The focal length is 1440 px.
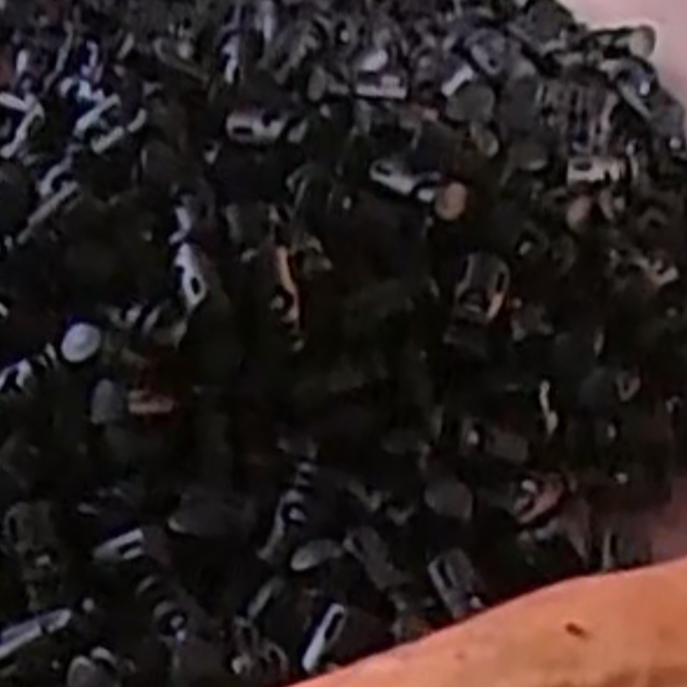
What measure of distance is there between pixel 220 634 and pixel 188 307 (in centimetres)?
8.3

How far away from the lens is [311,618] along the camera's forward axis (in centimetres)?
34.0

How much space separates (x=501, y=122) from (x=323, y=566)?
0.477 feet

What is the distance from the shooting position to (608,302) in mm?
399

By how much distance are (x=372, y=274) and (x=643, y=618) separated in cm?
18.2

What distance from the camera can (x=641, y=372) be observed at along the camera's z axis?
1.294ft

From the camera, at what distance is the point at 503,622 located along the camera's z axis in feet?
0.728

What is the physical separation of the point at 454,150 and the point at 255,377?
86 millimetres

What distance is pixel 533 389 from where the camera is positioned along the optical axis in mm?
385

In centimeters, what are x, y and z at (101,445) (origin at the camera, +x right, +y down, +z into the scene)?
(-6.1, 2.5, 35.8)

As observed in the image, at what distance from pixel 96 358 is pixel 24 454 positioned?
0.030 meters

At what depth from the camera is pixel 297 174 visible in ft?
1.307

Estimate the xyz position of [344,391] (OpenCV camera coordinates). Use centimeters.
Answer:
(0.0, 1.2, 37.4)

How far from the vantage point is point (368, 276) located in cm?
38.6

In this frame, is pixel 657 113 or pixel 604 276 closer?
pixel 604 276

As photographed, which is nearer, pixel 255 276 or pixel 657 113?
pixel 255 276

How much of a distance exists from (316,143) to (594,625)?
0.213 m

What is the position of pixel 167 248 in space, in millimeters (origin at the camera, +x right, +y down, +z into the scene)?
(-46, -25, 378)

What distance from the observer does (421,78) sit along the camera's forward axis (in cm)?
43.8

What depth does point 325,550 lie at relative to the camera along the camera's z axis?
0.352 m
